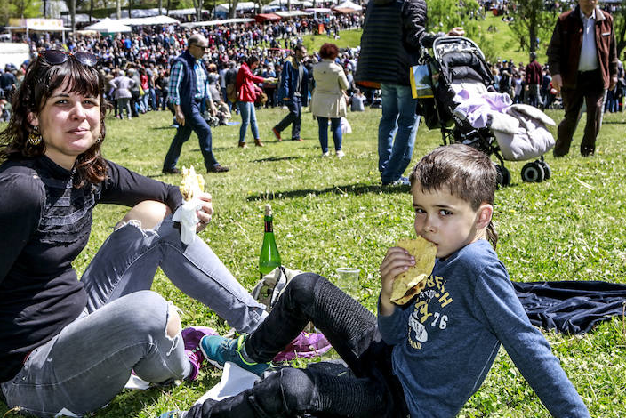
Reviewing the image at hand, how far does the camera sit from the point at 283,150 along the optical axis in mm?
14623

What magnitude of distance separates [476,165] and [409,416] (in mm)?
1126

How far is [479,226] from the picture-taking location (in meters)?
2.87

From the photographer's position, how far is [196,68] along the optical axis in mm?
11307

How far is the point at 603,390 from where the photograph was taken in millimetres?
3441

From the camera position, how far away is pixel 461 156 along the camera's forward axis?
2.82m

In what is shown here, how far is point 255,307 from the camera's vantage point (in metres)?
3.92

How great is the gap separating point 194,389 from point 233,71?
71.6 feet

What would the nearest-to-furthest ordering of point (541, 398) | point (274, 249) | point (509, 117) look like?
point (541, 398), point (274, 249), point (509, 117)

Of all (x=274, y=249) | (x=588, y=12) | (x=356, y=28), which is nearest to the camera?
(x=274, y=249)

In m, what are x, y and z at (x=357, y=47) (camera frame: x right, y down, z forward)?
(3.95, -14.51, 61.31)

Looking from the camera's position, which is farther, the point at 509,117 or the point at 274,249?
the point at 509,117

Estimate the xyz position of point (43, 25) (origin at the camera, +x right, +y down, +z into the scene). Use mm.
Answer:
(-25856, -17587, 65019)

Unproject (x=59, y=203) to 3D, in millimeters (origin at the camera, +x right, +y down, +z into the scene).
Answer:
(-1197, -27, 3193)

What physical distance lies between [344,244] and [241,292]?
7.78ft

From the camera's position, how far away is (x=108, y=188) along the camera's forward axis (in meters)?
3.66

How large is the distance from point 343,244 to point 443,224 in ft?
11.0

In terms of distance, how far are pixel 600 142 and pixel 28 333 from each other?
1312 cm

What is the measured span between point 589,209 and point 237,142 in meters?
11.2

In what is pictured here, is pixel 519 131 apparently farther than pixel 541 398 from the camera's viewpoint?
Yes

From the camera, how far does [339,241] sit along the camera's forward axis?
6.23m

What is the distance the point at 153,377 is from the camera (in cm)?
329

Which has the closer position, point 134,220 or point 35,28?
point 134,220
